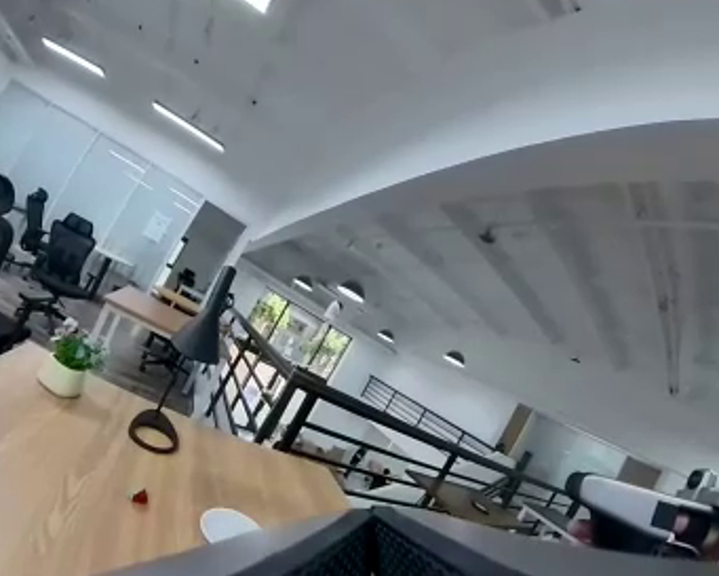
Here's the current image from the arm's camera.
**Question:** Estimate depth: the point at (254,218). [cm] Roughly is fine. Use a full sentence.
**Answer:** The point at (254,218) has a depth from the camera of 558 cm.

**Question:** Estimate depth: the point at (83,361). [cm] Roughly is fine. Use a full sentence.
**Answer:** The point at (83,361) has a depth from the camera of 66 cm.

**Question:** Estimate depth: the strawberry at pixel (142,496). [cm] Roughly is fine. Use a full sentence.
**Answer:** The strawberry at pixel (142,496) has a depth from the camera of 47 cm.

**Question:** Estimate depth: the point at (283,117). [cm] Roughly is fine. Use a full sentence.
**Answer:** The point at (283,117) has a depth from the camera of 432 cm.

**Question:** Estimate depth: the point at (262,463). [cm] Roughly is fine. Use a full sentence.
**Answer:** The point at (262,463) has a depth from the camera of 94 cm.

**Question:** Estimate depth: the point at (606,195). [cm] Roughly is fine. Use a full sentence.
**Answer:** The point at (606,195) has a depth from the camera of 234 cm.

